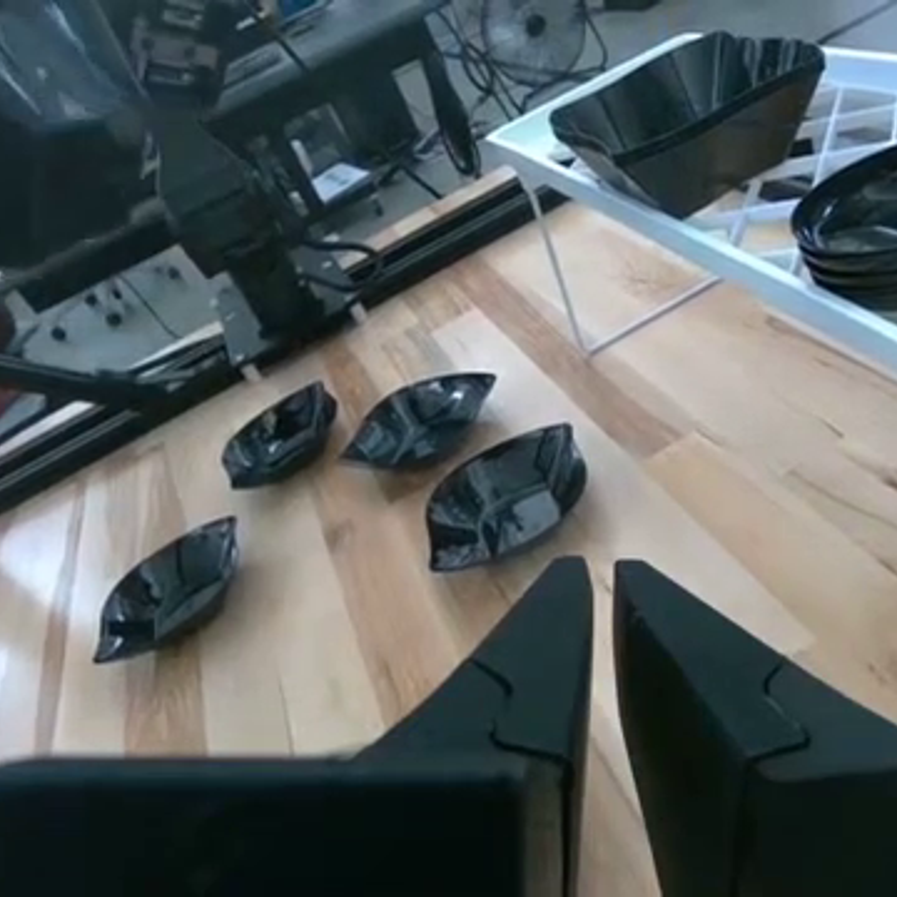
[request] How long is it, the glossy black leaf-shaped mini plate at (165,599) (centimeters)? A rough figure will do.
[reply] around 9cm
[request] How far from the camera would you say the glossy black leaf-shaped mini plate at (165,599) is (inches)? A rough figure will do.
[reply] around 18in
